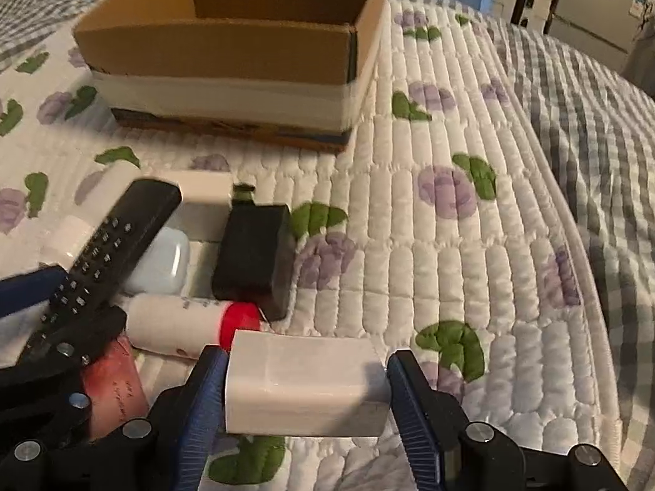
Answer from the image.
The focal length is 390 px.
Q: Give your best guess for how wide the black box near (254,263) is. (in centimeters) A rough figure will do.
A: 5 cm
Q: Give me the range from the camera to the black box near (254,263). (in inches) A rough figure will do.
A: 9 in
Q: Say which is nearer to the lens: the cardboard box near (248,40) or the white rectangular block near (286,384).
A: The white rectangular block
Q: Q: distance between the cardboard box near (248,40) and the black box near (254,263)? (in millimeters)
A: 135 mm
